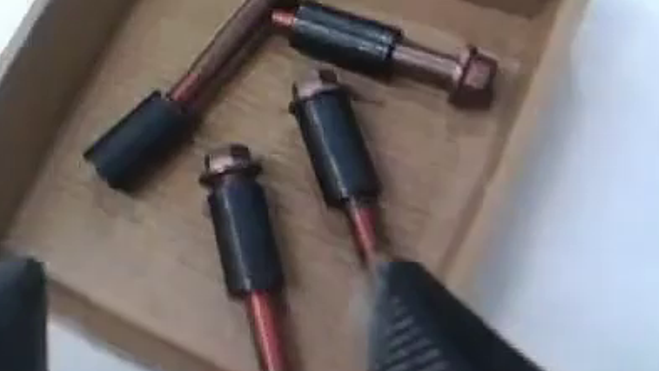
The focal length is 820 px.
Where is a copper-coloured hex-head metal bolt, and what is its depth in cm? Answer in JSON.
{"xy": [250, 257], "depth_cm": 24.6}
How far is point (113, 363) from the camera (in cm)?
25.9
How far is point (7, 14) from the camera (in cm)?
31.8
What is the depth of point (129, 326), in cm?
25.8
